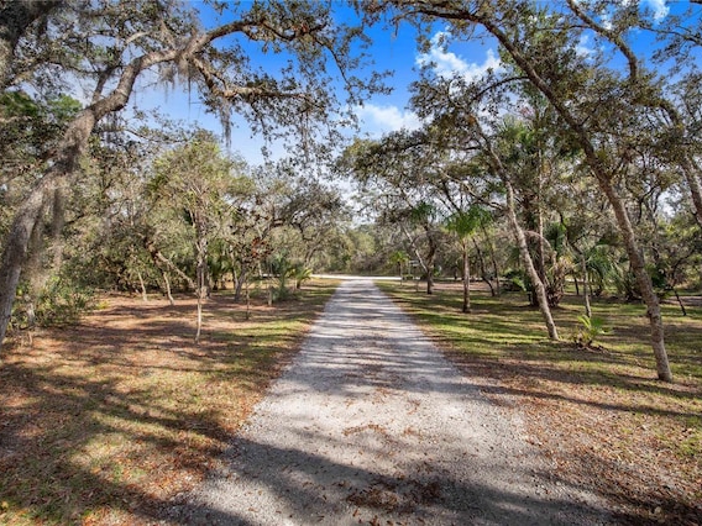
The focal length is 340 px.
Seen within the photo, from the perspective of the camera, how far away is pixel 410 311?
1482 cm

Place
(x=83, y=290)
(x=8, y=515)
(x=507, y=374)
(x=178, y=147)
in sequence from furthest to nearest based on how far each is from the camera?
1. (x=83, y=290)
2. (x=178, y=147)
3. (x=507, y=374)
4. (x=8, y=515)

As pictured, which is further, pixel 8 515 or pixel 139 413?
pixel 139 413

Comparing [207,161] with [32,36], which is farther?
[207,161]

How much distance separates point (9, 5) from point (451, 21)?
6374 mm

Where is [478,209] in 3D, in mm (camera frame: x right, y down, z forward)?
(5319, -2231, 13873)

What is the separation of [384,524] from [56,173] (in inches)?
197

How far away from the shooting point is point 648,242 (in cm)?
1541

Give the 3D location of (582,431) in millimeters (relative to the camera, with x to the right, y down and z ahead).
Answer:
(2881, 2092, 4117)

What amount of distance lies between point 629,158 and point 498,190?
9733mm

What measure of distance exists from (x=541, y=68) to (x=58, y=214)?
8.06 meters

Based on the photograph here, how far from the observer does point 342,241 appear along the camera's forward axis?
37.7m

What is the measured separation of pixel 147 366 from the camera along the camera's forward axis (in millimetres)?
6879

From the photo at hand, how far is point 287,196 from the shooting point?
17954mm

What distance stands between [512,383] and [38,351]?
10.1 metres

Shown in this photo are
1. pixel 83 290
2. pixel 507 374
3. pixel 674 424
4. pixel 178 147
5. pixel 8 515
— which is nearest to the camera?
pixel 8 515

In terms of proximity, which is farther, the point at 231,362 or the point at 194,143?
the point at 194,143

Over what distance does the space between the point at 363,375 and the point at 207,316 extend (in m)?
9.02

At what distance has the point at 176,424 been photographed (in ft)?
14.4

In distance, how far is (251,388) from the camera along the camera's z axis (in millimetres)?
5695

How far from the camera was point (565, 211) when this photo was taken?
14.1 meters

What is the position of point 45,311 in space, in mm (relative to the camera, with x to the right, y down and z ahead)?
(-8859, 1414, 10115)

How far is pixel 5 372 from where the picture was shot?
251 inches
